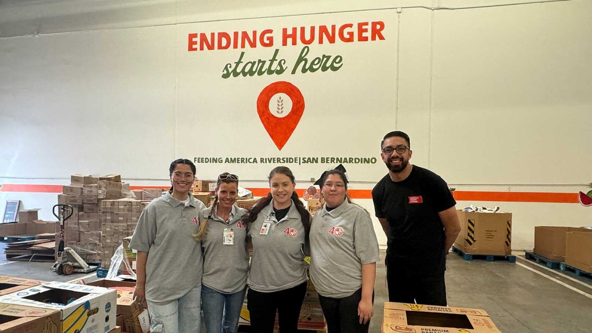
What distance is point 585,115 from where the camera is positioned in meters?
6.20

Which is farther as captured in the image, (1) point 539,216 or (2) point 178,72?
(2) point 178,72

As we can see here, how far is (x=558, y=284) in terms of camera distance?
14.8ft

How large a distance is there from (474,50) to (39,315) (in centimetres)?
756

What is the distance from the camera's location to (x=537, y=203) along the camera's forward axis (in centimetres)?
631

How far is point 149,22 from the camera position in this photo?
7.74 m

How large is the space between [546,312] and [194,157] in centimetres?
671

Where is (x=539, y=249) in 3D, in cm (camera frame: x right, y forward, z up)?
(433, 573, -147)

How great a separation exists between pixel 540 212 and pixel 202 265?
6.89m

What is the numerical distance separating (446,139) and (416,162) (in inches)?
28.9

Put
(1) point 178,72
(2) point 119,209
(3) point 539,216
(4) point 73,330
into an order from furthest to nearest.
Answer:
(1) point 178,72 → (3) point 539,216 → (2) point 119,209 → (4) point 73,330

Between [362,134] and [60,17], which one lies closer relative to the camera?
[362,134]

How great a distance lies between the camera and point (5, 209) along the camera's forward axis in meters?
8.20

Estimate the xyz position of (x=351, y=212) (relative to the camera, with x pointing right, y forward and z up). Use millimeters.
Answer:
(311, 1823, -262)

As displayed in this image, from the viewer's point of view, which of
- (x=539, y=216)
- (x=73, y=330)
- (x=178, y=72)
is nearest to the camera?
(x=73, y=330)

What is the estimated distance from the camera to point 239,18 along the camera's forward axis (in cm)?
733

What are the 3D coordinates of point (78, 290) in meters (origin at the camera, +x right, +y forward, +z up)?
(-1.35, 2.01, -0.77)

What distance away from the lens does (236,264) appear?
1.91 meters

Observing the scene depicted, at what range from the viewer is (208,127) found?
745 cm

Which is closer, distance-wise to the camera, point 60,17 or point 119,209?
point 119,209

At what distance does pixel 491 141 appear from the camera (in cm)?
644

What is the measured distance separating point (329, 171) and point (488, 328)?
41.6 inches

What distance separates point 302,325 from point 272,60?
5805 millimetres
